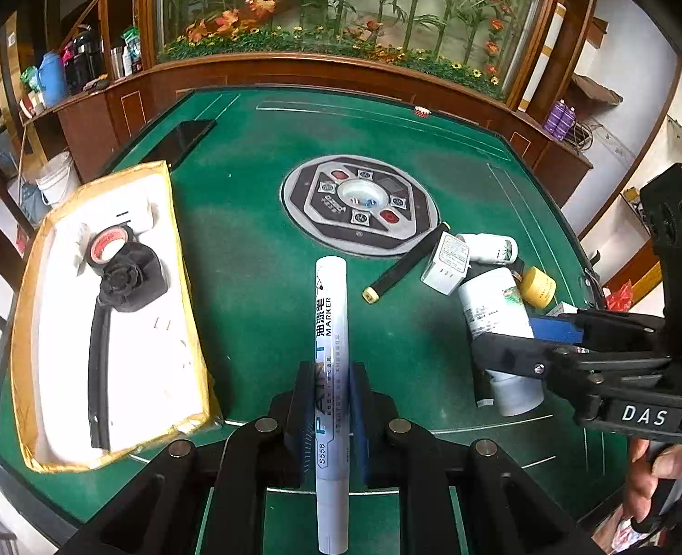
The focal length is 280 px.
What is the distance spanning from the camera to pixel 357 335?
222 millimetres

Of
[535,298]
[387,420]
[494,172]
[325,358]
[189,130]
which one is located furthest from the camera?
[494,172]

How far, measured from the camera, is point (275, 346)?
0.205 m

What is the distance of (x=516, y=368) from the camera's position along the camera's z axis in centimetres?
10.4

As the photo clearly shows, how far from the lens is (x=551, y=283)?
248mm

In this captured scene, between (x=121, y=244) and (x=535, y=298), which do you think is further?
(x=535, y=298)

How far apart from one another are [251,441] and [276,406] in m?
0.021

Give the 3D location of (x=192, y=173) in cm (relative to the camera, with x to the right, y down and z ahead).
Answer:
(-19.2, -14.0, 31.6)

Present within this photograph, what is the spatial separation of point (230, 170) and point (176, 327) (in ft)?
0.719

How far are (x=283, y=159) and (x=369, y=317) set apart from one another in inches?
9.79

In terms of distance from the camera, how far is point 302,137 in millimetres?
399

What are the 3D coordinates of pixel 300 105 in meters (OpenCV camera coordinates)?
(-0.078, -0.345, 0.486)

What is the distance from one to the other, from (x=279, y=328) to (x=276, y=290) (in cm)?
3.6

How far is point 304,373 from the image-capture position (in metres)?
0.105

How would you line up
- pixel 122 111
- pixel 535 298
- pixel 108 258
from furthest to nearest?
pixel 122 111 → pixel 535 298 → pixel 108 258

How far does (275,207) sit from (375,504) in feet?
0.951

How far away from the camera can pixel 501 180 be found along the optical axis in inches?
17.39

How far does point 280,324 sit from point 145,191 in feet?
0.694

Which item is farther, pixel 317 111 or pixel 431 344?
pixel 317 111

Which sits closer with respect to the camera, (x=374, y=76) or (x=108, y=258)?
(x=108, y=258)

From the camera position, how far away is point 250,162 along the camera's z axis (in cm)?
34.0

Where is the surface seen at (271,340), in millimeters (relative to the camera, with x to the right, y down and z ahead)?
(-53, 48, 208)

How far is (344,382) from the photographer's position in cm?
11.0
